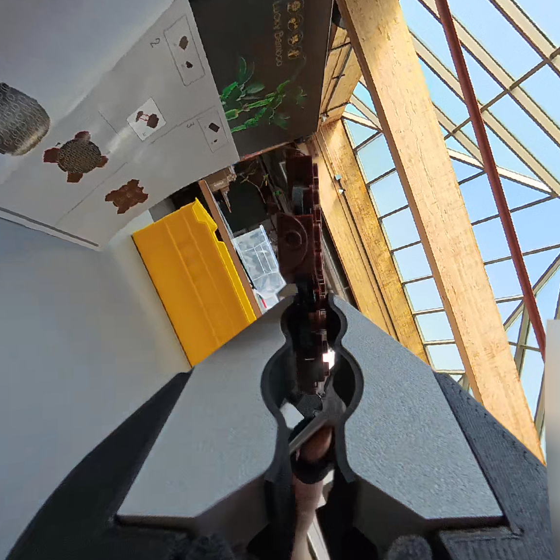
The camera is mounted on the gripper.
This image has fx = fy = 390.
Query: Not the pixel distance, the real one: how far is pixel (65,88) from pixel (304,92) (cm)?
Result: roughly 22.3 centimeters
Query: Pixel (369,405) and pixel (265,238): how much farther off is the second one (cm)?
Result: roughly 212.4 centimeters
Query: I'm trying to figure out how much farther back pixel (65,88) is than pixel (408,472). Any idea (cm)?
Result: roughly 14.8 centimeters
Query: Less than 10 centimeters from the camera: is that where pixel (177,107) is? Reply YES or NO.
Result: NO
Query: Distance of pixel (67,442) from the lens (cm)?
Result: roughly 23.4 centimeters
